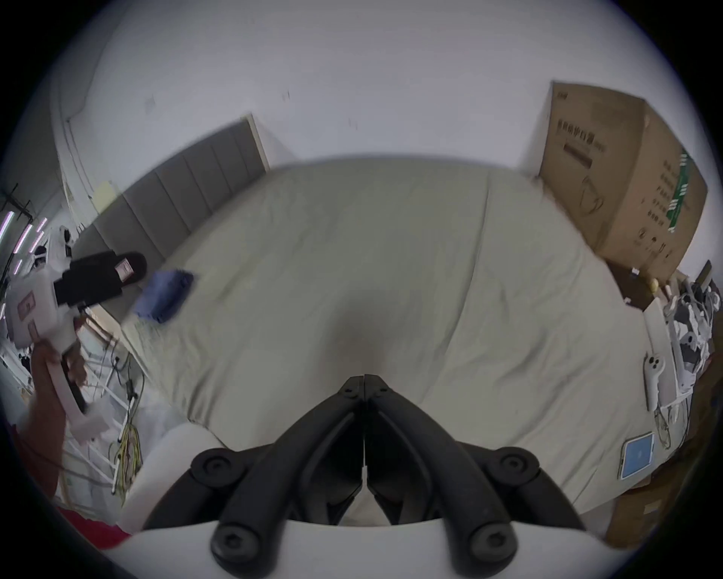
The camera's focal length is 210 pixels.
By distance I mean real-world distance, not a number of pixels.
### how far the spot at pixel [479, 426] from the spot at pixel [351, 402]
Say it as you would aloud.
twenty-five centimetres

### How far back from the lens is the spot at pixel [351, 402]? Say it as you would aloud.
eight centimetres

### How far are the spot at pixel [508, 302] and the spot at pixel [345, 157] from each other? Say it as you would aloud.
ninety-nine centimetres

### please estimate depth for the spot at pixel [508, 302]
Say it as you would aloud.
thirty-three centimetres

### From this vantage point, how far off is the spot at pixel [345, 157]? Say it as you would aloud.
ninety-five centimetres

### Which is nearer to us in this shot, the spot at pixel [395, 289] or the spot at pixel [262, 245]?
the spot at pixel [395, 289]

### Let me know the depth of the spot at pixel [479, 426]. Say it as you would aloud.
twenty-two centimetres

